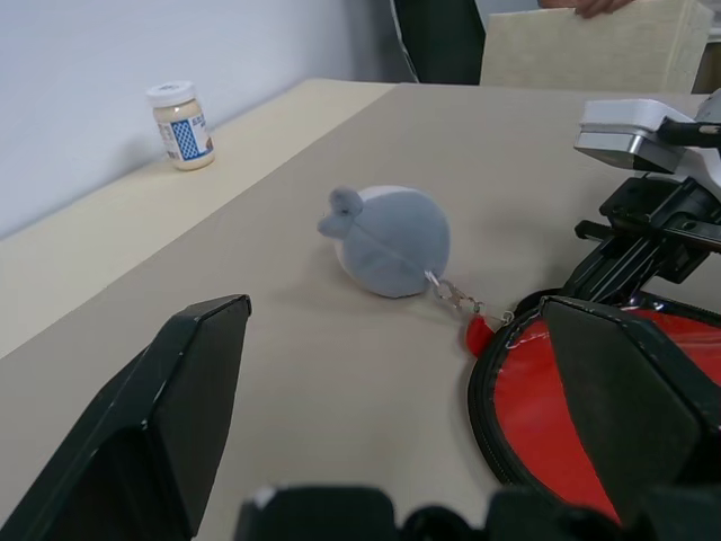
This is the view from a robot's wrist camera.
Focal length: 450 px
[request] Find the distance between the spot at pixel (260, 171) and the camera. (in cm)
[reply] Its depth is about 51.8 centimetres.
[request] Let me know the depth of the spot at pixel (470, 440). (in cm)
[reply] Approximately 23.1 centimetres.
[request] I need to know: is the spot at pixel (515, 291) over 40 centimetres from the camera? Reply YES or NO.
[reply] NO
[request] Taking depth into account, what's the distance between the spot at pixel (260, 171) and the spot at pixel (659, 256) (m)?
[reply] approx 0.408 metres
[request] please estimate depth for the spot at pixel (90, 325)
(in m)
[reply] Approximately 0.344 metres.
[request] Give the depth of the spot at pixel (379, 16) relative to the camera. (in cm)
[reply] The camera is 92.1 centimetres from the spot at pixel (379, 16).
